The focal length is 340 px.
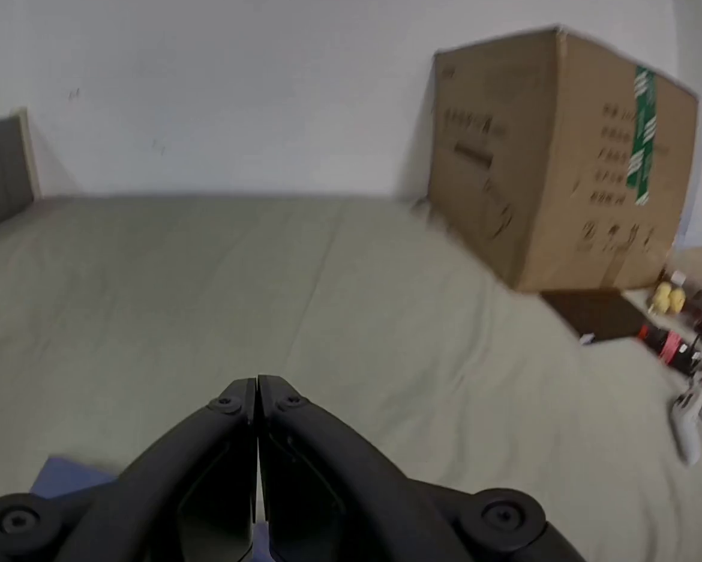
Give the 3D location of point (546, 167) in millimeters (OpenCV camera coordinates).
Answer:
(357, -181, 531)

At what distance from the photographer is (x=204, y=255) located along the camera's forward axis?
66.3cm

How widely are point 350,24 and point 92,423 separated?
1.15 metres

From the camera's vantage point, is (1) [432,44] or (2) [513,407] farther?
(1) [432,44]

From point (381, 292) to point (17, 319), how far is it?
64.8 cm

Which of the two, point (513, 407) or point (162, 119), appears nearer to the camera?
point (513, 407)

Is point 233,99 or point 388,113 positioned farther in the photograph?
point 388,113

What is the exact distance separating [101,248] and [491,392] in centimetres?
81.3

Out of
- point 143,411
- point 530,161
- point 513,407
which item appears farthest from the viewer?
point 530,161

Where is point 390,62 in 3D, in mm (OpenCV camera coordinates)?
(159, -670, 930)

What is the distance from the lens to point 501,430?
14.75 inches

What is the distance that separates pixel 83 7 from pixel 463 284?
143.9 centimetres

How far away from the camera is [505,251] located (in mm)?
690

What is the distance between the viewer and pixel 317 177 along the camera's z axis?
3.596 feet

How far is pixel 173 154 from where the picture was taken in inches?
38.62

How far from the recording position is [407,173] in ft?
3.71

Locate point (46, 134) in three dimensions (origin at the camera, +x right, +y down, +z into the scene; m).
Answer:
(-1.130, -0.538, 0.836)

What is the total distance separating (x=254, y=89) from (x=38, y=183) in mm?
979

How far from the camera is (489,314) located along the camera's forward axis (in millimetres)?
580

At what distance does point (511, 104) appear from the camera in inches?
23.77

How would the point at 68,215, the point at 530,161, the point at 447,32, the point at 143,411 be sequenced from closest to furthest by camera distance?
the point at 143,411, the point at 530,161, the point at 68,215, the point at 447,32

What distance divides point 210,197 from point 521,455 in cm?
103.5

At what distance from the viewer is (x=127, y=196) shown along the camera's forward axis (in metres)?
0.98
